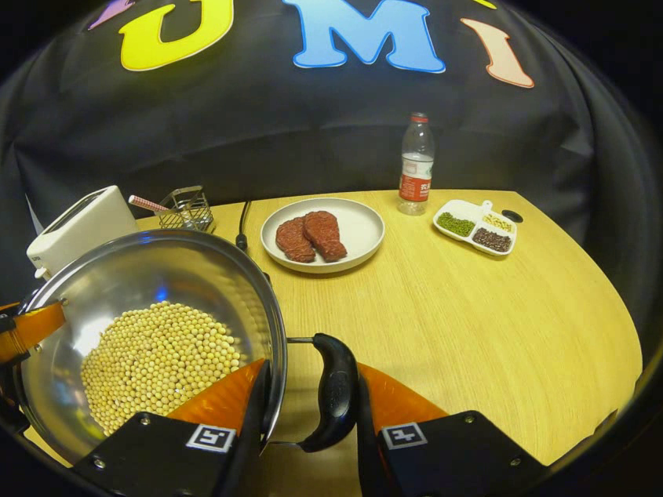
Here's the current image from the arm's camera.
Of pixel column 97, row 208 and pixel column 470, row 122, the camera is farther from pixel column 470, row 122.
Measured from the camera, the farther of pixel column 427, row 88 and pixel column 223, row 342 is pixel column 427, row 88.
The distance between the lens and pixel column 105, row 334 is 16.6 centimetres.
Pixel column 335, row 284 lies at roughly 34.7 centimetres from the camera.
